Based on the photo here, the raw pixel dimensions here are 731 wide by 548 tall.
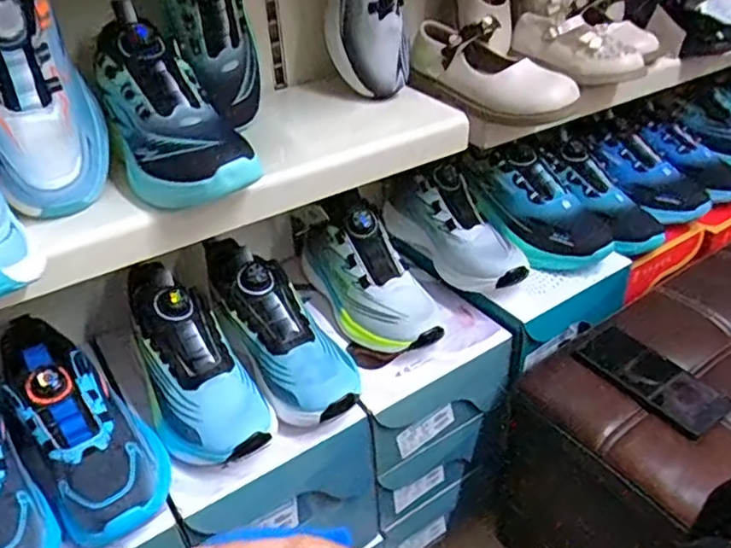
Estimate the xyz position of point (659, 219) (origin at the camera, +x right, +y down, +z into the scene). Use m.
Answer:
(0.413, -0.076, 0.860)

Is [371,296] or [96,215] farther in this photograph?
[371,296]

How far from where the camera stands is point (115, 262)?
0.519 m

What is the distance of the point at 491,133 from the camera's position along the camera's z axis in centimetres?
72.6

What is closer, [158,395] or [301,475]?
[158,395]

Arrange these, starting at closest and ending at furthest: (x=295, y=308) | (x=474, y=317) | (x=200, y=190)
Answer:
(x=200, y=190) → (x=295, y=308) → (x=474, y=317)

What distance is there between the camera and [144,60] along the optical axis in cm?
51.2

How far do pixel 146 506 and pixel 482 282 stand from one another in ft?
1.433

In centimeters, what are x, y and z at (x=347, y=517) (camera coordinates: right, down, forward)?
(-2.3, 30.7, 77.1)

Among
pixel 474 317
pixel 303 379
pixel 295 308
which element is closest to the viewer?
pixel 303 379

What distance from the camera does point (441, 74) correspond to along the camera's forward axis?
28.01 inches

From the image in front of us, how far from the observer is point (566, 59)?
2.544 ft

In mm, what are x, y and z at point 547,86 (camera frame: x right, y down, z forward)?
(203, -209, 683)

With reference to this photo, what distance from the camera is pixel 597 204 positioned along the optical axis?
842 mm

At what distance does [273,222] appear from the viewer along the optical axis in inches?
33.78

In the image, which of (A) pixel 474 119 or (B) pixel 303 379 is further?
(A) pixel 474 119

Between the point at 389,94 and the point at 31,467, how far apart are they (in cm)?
53.1

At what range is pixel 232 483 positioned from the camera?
0.583 meters

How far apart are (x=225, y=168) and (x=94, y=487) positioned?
299 mm

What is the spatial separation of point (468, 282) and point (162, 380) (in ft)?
1.228

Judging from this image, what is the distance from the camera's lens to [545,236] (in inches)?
31.60

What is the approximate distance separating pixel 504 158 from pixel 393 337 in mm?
310

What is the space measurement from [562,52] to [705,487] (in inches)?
20.77
